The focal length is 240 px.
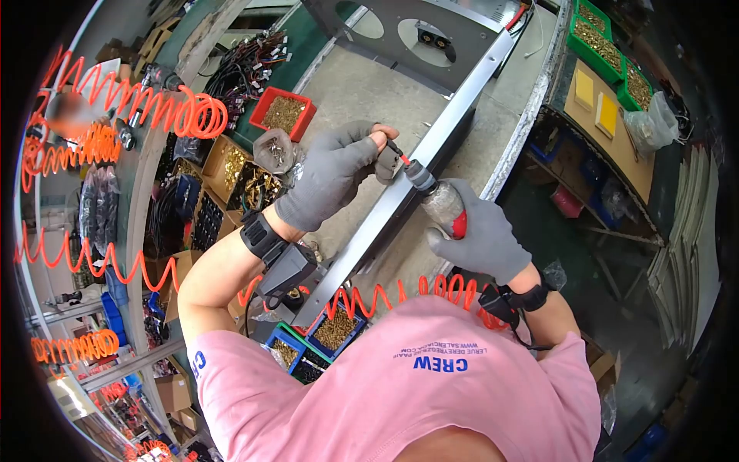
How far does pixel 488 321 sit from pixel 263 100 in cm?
81.1

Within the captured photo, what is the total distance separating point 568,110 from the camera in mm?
429

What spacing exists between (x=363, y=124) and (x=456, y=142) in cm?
38.4

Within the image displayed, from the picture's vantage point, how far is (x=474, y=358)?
0.730 feet

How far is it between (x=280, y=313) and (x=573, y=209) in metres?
1.411

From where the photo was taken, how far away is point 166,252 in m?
0.630

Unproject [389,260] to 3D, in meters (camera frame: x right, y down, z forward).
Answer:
(0.037, 0.084, 0.594)

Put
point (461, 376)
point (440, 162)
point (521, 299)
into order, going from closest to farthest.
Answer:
1. point (461, 376)
2. point (521, 299)
3. point (440, 162)

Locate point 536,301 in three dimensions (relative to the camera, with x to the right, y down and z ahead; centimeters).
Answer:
(20.3, 9.3, 23.5)

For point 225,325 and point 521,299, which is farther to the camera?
point 521,299

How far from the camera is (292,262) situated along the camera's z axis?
0.223 m

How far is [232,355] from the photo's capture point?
17.7 cm

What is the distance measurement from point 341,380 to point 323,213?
17.7cm

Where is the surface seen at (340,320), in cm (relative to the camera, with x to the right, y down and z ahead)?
(-9.1, 24.8, 59.3)

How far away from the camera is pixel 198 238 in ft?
2.202

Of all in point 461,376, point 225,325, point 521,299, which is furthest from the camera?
point 521,299

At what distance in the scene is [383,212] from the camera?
10.51 inches

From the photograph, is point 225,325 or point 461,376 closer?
point 461,376

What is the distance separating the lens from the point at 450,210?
0.242 meters

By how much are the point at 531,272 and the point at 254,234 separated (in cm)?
31.4

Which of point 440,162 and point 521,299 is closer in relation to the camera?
point 521,299

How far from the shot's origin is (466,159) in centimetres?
53.2

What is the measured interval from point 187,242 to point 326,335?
61.3 cm
